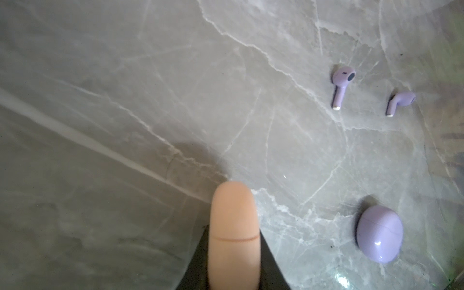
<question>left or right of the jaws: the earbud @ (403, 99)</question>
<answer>Right, judging by the image.</answer>
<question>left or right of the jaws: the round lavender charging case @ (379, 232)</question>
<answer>Right, judging by the image.</answer>
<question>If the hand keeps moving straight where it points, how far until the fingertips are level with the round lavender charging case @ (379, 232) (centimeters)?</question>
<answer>Approx. 3.5 centimeters.</answer>
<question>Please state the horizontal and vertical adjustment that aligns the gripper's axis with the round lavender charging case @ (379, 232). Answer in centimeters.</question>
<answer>Move 13.4 centimeters to the right and 4.5 centimeters down.</answer>
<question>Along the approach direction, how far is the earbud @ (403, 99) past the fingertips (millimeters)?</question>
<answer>Roughly 113 millimeters.</answer>
